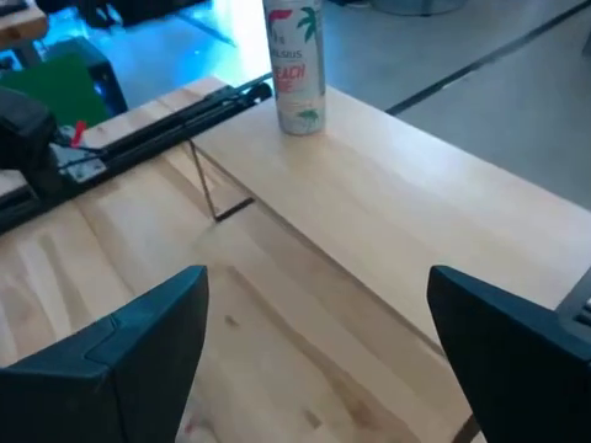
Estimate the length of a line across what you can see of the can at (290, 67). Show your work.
Physical size ≈ 5.3 cm
Edge pixels: (272, 68), (322, 66)
Size in pixels = sqrt((322 - 272)^2 + (68 - 66)^2) = 50 px
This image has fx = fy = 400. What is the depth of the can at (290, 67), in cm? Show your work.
Depth = focal length * physical size / size in pixels = 400 * 5.3 / 50 = 42.4 cm
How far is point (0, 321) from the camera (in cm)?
50.6
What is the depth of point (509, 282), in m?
0.30
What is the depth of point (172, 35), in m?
3.17
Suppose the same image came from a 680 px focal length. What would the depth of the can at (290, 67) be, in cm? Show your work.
Depth = focal length * physical size / size in pixels = 680 * 5.3 / 50 = 72.1 cm
